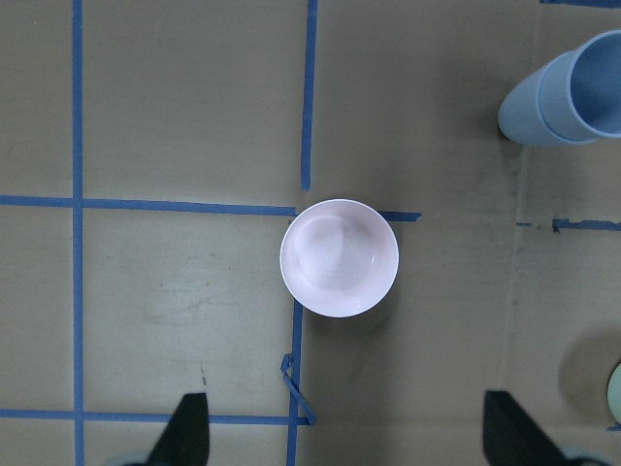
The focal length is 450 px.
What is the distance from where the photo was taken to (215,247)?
1.588ft

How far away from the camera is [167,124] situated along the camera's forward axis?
46.8 centimetres

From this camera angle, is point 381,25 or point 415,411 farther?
point 415,411

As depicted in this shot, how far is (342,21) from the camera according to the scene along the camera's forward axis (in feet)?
1.524

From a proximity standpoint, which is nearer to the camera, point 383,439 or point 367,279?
point 367,279

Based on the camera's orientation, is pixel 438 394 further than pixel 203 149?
Yes

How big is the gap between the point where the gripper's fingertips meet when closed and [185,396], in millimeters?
57

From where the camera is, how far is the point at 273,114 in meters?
0.472

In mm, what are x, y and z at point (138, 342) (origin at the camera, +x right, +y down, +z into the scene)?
(-193, 120, 492)

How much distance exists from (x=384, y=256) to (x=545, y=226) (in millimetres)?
190

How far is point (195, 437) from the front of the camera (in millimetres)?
129

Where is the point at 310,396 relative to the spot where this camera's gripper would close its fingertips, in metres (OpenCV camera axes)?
(-0.016, 0.127, 0.347)

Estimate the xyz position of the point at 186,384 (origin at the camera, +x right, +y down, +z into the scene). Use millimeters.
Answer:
(-142, 170, 499)

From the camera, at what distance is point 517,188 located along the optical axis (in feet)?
1.615

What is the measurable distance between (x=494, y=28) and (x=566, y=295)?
0.998ft

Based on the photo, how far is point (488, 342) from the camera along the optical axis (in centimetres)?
51.0

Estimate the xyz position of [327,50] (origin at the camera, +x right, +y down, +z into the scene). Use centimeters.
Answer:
(1.3, -18.9, 46.7)

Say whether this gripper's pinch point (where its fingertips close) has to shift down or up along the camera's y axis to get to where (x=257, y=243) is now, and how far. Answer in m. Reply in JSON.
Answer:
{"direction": "up", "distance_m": 0.047}

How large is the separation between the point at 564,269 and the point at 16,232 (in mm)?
599

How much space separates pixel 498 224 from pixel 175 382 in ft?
1.306

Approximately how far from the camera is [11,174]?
466 mm

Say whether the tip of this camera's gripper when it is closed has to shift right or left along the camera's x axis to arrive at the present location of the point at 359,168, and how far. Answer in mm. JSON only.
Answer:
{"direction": "right", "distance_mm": 36}

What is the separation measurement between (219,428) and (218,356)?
8.4cm

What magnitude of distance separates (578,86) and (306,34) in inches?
10.51

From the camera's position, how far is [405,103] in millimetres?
477
